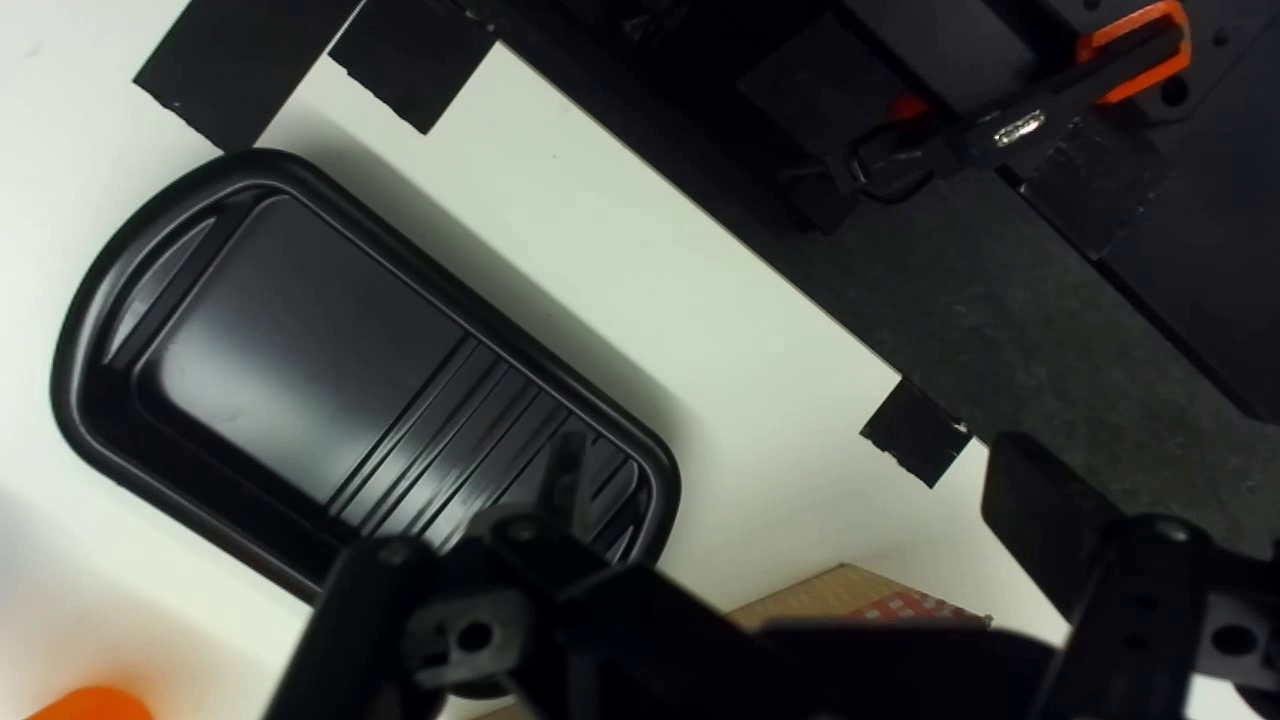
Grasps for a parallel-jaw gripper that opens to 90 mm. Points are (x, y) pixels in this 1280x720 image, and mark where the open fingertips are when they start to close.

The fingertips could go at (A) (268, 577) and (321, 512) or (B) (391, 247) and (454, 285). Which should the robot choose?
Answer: A

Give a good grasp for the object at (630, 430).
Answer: [[400, 292], [446, 240]]

